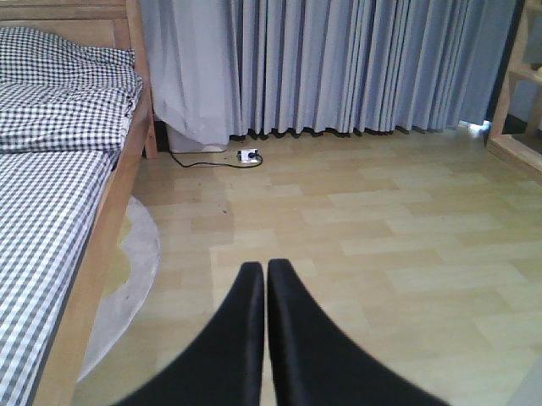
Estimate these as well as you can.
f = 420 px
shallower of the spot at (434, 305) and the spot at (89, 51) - The spot at (434, 305)
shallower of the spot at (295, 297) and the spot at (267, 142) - The spot at (295, 297)
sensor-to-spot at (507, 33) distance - 2.47 meters
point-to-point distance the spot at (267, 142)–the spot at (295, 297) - 2.48 meters
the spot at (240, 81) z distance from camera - 2.40 meters
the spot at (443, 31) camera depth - 2.42 meters
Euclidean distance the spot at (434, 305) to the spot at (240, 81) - 1.58 meters
